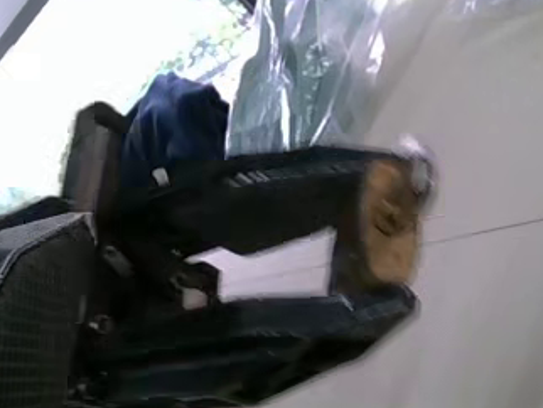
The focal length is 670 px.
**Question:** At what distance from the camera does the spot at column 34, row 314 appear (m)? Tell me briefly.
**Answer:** About 0.078 m.

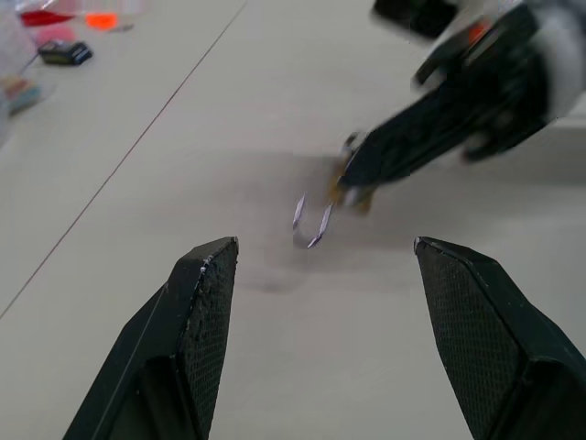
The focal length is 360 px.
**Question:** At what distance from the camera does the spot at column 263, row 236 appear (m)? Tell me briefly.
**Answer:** About 0.196 m.

